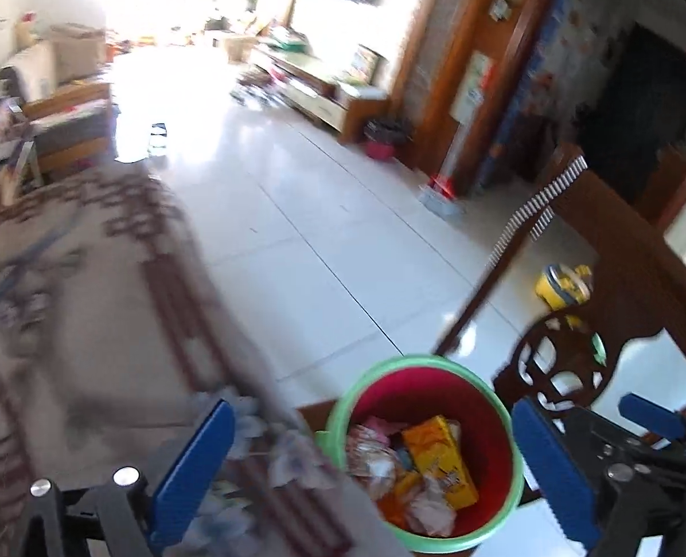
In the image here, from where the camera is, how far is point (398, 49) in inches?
85.17

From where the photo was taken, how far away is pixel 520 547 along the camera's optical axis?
0.773 m

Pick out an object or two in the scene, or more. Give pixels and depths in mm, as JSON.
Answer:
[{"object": "patterned cloth", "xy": [91, 344], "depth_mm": 275}, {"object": "yellow carton", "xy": [441, 458], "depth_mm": 398}]

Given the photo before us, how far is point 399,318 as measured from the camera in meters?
1.382

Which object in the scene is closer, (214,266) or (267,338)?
(267,338)

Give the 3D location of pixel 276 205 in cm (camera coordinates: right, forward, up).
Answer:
(-34.2, 175.5, 37.3)

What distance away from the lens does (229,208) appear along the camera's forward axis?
5.509 ft

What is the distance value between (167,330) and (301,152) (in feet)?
6.992

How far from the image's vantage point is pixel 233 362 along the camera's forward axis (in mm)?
301

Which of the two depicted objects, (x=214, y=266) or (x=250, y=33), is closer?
(x=214, y=266)

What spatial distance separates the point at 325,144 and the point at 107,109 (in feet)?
4.920

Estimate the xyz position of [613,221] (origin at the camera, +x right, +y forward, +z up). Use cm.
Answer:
(35.4, 36.2, 8.3)

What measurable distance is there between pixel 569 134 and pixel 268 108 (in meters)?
2.762

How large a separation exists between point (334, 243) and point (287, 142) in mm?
1105

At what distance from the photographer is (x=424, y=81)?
2049 mm

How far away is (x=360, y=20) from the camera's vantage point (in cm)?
235.0

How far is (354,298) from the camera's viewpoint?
4.637 feet

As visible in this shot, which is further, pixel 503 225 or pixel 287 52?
pixel 287 52
